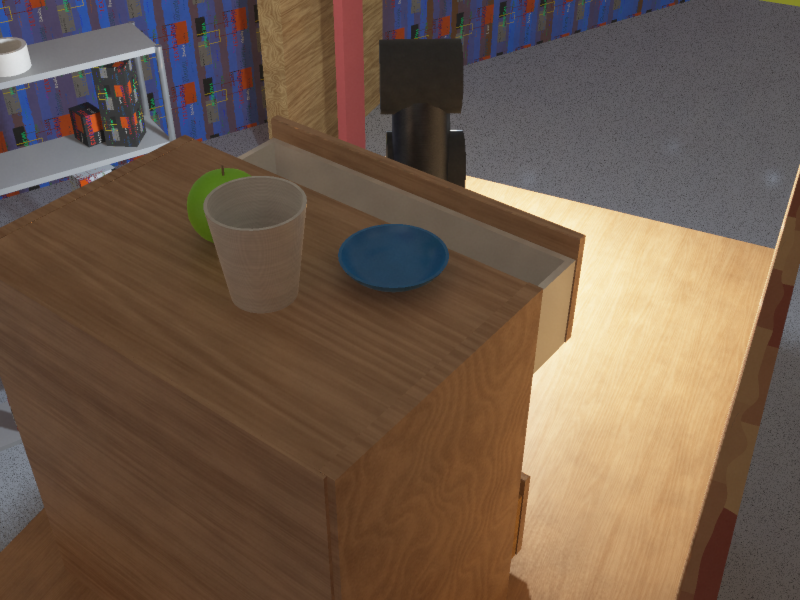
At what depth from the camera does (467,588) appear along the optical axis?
1.046m

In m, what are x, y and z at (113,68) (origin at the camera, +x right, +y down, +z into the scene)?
(-0.633, -0.511, 2.140)

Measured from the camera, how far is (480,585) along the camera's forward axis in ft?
3.540

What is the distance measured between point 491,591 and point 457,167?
59.4cm

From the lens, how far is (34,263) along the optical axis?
36.20 inches

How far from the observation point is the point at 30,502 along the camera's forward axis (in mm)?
2343

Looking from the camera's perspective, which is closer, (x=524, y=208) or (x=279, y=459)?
(x=279, y=459)

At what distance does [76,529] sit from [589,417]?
29.11 inches

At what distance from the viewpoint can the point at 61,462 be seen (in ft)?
3.419

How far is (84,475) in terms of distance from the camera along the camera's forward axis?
1.018 meters

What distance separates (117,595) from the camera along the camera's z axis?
45.30 inches

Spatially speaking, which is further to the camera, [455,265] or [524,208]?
[524,208]

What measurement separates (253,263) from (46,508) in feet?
1.739

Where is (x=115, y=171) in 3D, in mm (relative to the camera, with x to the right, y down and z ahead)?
(-309, -140, 1054)

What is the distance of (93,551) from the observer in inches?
44.28

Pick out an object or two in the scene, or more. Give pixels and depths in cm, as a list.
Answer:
- cup (258,251): 80.8 cm

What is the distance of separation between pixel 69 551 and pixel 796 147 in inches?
131.16
